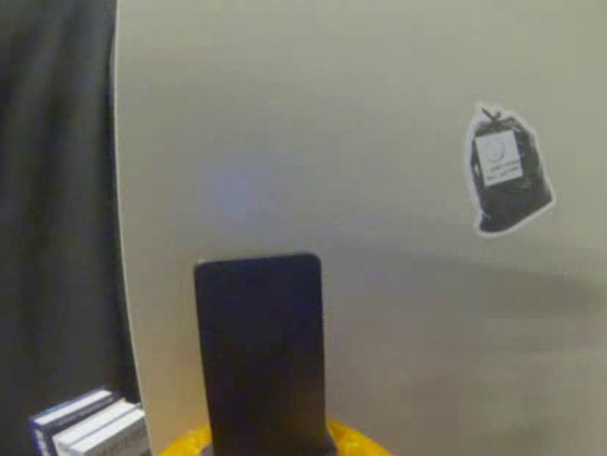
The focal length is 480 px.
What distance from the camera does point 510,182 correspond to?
165 millimetres

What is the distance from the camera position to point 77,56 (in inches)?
32.41

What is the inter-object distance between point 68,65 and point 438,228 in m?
0.892

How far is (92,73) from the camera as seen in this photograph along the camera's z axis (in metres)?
0.857

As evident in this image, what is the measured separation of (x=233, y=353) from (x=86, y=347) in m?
0.861

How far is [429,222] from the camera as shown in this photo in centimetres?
15.9

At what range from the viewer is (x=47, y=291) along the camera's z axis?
2.568 ft

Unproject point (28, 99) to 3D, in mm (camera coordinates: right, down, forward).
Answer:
(-489, -266, 737)

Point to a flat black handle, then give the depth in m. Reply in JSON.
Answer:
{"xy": [260, 346], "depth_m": 0.116}

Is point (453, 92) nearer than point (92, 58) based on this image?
Yes

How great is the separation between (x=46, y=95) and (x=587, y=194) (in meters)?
0.879

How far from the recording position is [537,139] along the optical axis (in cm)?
16.6

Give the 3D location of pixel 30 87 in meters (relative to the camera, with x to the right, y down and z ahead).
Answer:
(-0.489, -0.292, 0.737)

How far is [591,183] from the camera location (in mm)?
172

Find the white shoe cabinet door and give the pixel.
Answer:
(358, 95)

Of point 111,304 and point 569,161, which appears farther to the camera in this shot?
point 111,304

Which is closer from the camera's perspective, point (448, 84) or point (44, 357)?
point (448, 84)

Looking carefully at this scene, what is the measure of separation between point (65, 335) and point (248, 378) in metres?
0.835

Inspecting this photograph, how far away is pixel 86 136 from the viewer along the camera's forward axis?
0.856 m
